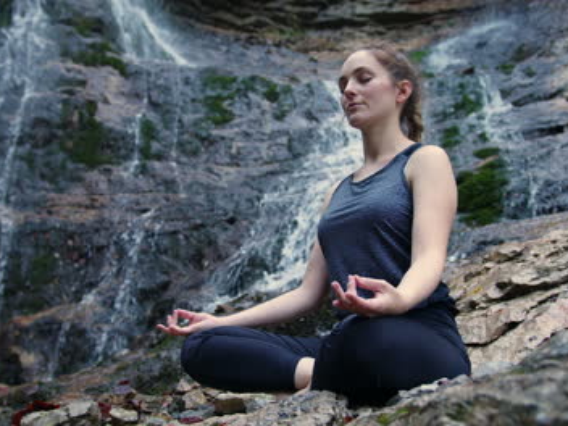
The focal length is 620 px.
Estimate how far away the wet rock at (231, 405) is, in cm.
301.6
